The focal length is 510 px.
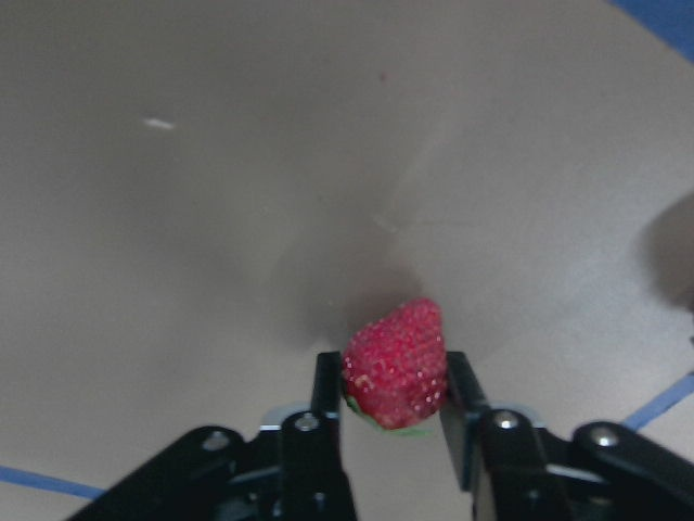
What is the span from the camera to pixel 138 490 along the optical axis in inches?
3.56

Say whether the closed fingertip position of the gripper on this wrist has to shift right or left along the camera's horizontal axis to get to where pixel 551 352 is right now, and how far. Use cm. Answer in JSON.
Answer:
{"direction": "right", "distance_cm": 5.2}

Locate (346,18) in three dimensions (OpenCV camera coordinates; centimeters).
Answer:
(-0.2, -4.8, 10.2)

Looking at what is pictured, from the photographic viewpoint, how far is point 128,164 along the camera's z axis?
119mm

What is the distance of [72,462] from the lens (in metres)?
0.190

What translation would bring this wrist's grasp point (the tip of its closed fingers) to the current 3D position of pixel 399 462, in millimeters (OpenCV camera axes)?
(6, 41, 39)

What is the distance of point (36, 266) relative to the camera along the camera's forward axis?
0.135 m

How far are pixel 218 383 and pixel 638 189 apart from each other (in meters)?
0.136

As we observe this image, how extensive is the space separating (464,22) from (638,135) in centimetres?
5.1

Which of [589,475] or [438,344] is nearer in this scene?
[589,475]

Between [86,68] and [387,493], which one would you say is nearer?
[86,68]

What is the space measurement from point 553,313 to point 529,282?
0.016m

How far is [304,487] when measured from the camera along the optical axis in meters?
0.083

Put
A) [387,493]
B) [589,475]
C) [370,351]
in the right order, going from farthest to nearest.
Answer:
[387,493]
[370,351]
[589,475]

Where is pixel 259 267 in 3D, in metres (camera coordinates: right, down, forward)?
(-0.026, 0.002, 0.138)

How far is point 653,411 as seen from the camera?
0.185 m

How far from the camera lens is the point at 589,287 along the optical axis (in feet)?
0.483

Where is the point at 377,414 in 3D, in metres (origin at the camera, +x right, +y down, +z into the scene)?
(0.006, 0.041, 0.134)

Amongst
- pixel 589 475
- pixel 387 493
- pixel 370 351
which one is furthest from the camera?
pixel 387 493

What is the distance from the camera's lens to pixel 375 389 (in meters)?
0.133

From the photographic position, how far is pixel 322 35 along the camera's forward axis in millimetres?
104

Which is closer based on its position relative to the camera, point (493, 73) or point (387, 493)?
point (493, 73)

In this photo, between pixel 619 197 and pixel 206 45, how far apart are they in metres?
0.105

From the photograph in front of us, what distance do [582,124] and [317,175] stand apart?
0.207ft

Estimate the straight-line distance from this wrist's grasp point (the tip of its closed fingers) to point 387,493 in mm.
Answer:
79

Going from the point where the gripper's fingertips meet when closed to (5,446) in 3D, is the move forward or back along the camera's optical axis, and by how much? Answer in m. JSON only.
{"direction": "forward", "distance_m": 0.024}

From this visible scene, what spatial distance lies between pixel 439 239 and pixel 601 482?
6.6 centimetres
